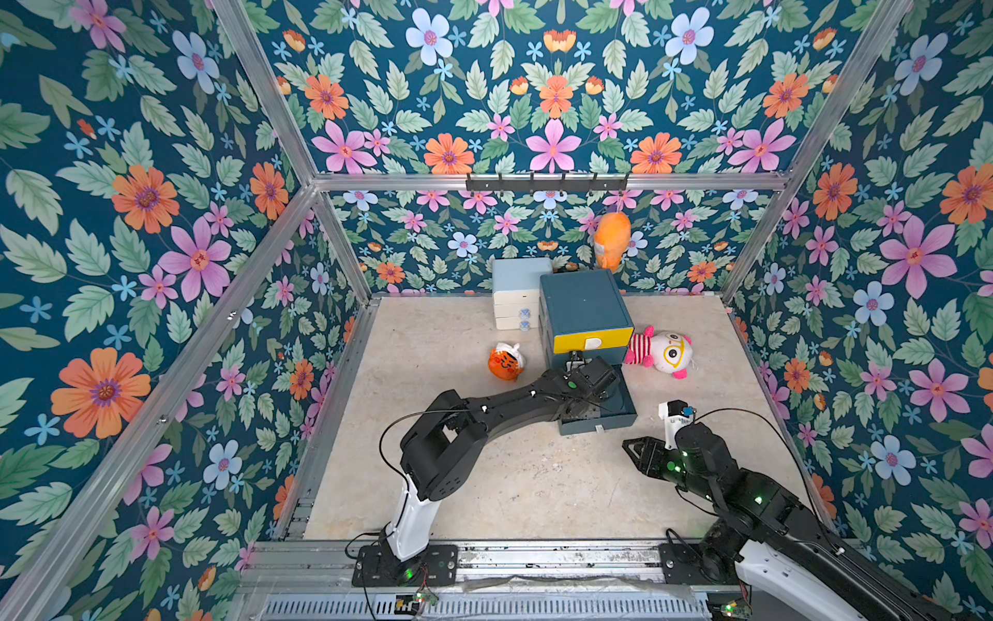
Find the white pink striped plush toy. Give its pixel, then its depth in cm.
(672, 353), 99.1 cm
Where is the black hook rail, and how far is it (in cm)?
(500, 185), 93.8 cm
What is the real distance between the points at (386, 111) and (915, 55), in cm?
100.8
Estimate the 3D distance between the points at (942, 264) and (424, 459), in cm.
87.7
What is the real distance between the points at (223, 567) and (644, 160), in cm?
123.0
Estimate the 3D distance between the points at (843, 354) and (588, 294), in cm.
56.4
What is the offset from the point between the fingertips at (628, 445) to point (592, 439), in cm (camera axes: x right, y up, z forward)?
-4.7, -3.0, 14.7
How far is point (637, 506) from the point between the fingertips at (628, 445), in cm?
16.1
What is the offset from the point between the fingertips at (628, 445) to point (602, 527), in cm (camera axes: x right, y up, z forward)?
-4.9, -18.1, 2.4
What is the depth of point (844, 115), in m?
0.813
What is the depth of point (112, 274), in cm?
51.9
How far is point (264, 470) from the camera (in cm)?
82.0
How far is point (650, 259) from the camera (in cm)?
116.5
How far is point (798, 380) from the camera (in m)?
0.962
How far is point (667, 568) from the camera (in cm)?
74.8
